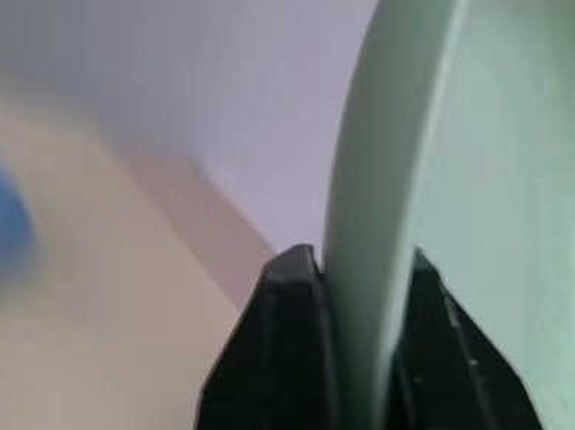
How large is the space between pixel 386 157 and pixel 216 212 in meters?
0.737

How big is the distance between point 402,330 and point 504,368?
0.46 inches

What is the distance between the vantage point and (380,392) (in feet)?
0.210

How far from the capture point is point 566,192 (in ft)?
0.645

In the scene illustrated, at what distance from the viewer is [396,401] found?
62 mm

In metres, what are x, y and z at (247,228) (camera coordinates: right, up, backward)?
(-0.055, -0.019, -0.808)

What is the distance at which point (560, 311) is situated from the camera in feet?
0.648

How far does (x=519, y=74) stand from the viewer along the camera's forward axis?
0.541 ft

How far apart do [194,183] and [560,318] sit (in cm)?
69.2

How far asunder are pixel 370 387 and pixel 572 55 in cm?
15.6

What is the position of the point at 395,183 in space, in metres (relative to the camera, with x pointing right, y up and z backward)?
(0.012, 0.003, -0.066)

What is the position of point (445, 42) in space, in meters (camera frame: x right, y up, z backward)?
(0.018, 0.020, -0.068)

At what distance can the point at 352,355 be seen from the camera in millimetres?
67

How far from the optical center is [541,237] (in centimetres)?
18.9

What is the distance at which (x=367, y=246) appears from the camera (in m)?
0.067

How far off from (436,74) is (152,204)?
64.1cm

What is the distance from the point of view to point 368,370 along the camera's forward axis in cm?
6.5
